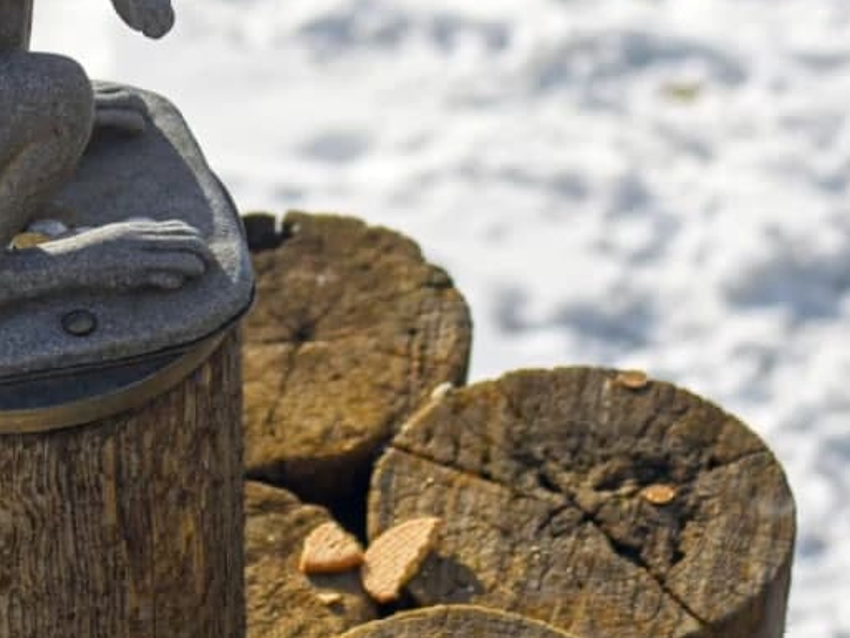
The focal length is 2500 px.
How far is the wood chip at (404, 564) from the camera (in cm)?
292.8
